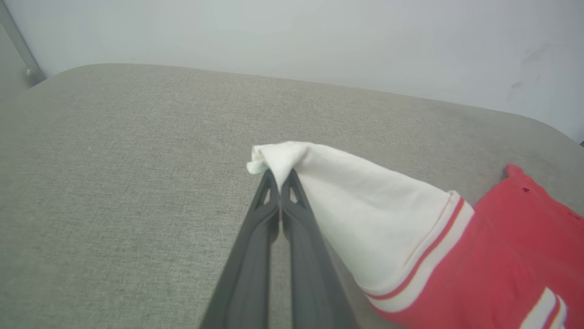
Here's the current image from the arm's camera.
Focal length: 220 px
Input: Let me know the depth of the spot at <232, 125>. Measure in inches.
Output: 11 inches
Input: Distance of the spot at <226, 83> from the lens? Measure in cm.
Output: 39 centimeters
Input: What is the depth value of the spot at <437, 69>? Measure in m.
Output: 0.62 meters
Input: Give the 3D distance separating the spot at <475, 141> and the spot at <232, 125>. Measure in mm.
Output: 373 millimeters
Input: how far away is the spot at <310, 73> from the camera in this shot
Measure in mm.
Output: 618 millimeters
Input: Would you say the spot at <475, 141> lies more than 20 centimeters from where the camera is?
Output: Yes
